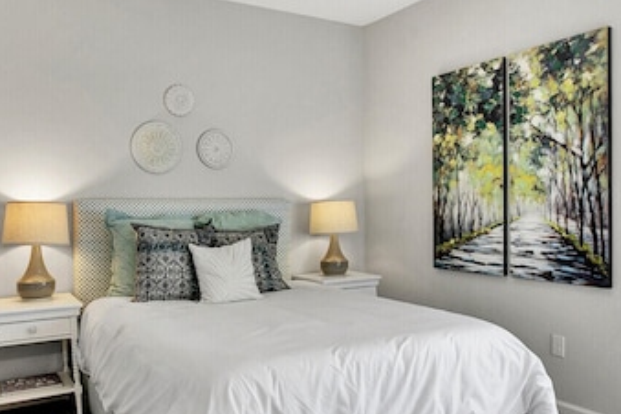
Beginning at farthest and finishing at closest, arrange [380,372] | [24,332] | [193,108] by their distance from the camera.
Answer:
[193,108] → [24,332] → [380,372]

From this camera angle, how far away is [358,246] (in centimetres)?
489

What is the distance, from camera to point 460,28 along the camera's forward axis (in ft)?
13.1

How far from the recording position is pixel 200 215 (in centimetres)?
400

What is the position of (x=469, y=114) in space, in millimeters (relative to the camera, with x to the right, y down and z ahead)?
(1063, -619, 3890)

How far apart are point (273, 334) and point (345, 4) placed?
2.92m

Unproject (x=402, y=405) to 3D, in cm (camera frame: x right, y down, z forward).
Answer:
(34, 75, 217)

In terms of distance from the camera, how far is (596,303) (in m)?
3.18

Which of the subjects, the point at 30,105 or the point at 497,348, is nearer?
the point at 497,348

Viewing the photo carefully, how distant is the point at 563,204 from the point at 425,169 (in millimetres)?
1166

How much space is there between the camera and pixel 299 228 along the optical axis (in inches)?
182

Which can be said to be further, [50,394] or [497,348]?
[50,394]

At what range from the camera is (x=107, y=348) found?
275 cm

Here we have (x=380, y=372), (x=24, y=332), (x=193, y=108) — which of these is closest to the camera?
(x=380, y=372)

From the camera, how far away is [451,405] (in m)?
2.30

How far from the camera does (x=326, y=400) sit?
2.01m

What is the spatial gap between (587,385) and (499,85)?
1856mm

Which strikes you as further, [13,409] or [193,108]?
[193,108]

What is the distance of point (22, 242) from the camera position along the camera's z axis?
3114mm

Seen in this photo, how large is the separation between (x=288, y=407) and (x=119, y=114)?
2.59 metres

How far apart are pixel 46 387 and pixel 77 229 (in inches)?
38.3

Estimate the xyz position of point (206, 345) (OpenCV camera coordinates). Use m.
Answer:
(-0.41, 0.55, 2.22)

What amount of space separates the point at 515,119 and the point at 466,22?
84 centimetres
